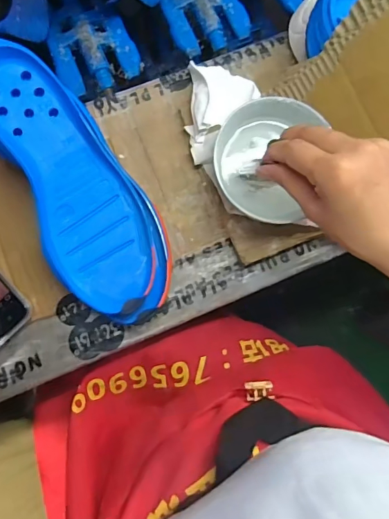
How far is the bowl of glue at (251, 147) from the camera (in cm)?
39.1
